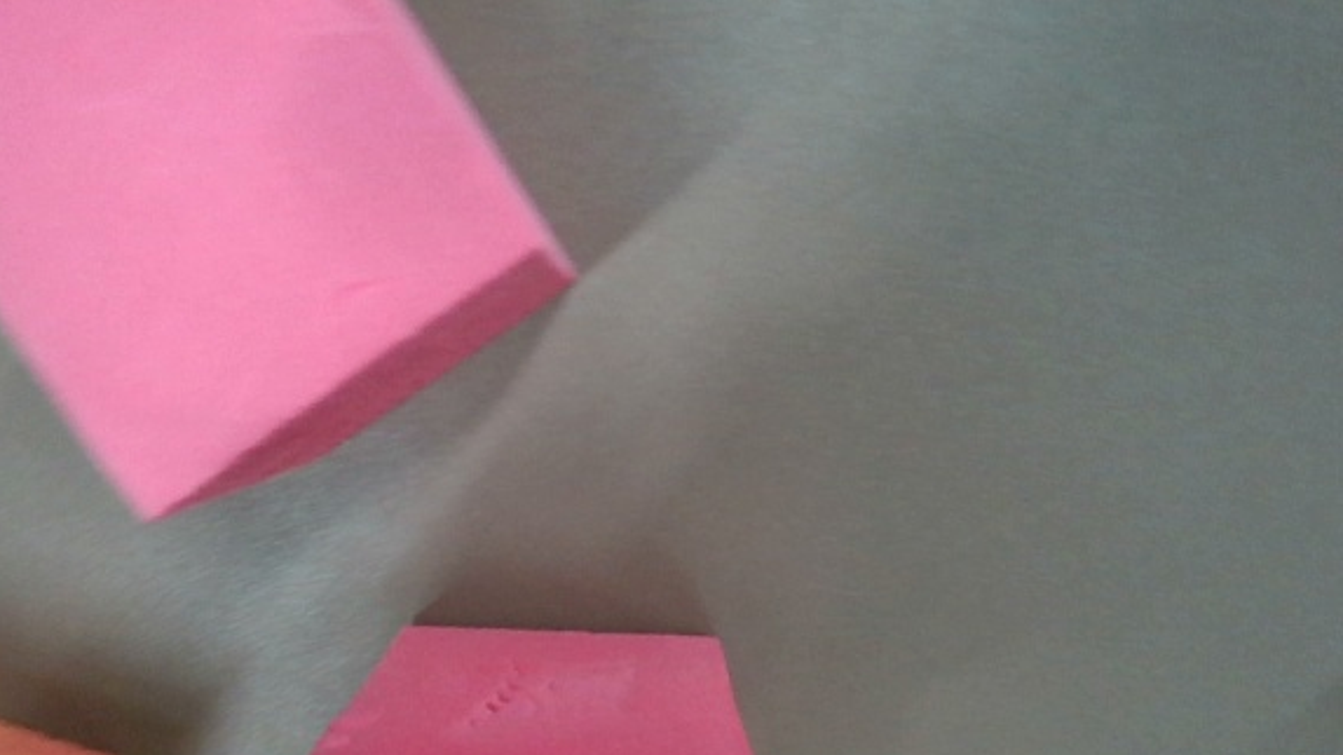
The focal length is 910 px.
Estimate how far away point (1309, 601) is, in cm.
16.5
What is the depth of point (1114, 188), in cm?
15.5
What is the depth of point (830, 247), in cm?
15.8
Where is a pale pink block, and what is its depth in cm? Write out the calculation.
Position in the image: (188, 146)
Endpoints: (0, 320), (418, 30)
Apparent span = sqrt((418 - 0)^2 + (320 - 30)^2) = 509 px
Actual span: about 5.9 cm
Depth = focal length * actual span / apparent span = 910 * 5.9 / 509 = 10.5 cm
